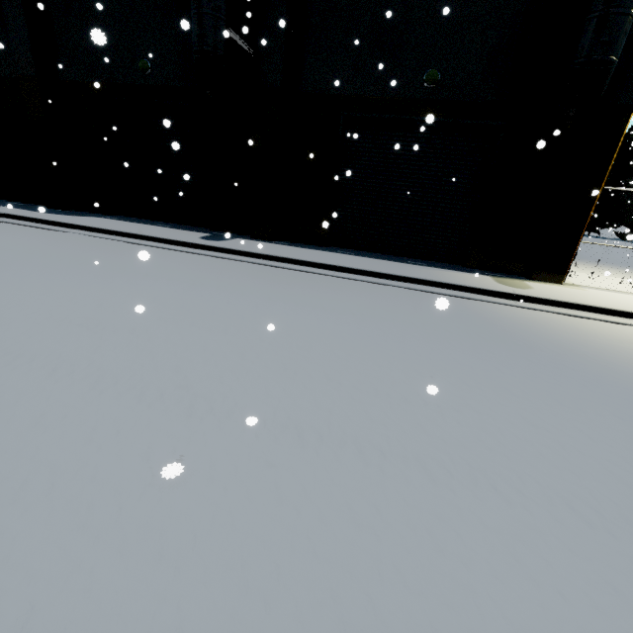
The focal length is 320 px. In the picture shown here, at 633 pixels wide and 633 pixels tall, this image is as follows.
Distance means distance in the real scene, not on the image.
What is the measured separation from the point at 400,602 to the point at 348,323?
14.8 ft

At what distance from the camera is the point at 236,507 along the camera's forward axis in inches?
99.8

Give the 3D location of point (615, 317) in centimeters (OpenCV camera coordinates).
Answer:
(767, 4, 811)

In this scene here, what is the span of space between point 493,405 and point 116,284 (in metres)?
7.51

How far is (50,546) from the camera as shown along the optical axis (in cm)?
215

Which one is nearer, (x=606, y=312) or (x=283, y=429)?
(x=283, y=429)

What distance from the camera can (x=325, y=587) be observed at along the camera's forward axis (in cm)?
210

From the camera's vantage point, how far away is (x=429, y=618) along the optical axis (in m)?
2.00

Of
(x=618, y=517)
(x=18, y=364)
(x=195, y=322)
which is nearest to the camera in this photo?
(x=618, y=517)

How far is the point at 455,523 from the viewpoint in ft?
8.54

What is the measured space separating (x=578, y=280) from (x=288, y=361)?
11.8m

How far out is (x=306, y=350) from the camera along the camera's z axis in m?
5.02

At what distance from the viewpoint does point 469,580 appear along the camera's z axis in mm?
2221

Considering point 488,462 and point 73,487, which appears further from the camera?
point 488,462

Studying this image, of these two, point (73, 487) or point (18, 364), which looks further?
point (18, 364)

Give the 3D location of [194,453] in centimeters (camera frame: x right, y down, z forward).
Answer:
(-115, 129, 299)

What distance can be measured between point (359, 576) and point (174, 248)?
1035 centimetres

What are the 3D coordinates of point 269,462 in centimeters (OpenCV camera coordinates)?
(-44, 137, 297)

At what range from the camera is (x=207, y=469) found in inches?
112

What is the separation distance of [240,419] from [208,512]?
1072 mm

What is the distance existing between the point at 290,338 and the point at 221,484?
287cm

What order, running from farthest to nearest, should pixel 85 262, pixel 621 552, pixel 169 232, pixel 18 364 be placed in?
pixel 169 232
pixel 85 262
pixel 18 364
pixel 621 552

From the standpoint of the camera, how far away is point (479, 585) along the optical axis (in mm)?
2199
